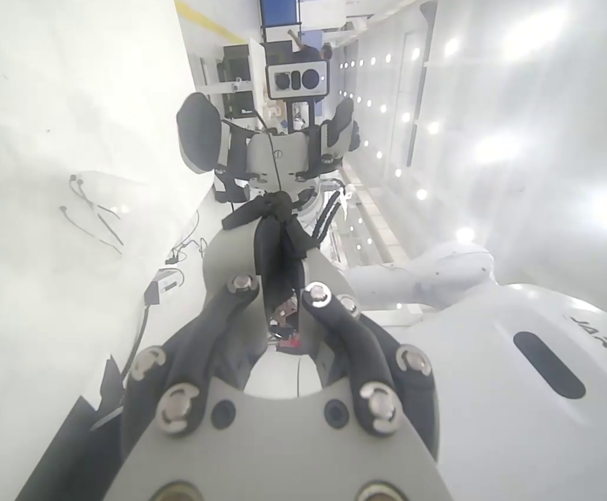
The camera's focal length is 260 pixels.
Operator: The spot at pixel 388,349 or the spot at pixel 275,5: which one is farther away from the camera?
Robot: The spot at pixel 275,5.
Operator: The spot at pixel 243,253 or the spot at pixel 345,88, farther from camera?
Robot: The spot at pixel 345,88.
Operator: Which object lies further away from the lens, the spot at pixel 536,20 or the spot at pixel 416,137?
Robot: The spot at pixel 416,137.
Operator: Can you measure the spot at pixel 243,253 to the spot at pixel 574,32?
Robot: 17.3 ft.
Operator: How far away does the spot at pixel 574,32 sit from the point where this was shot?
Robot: 10.5 ft.
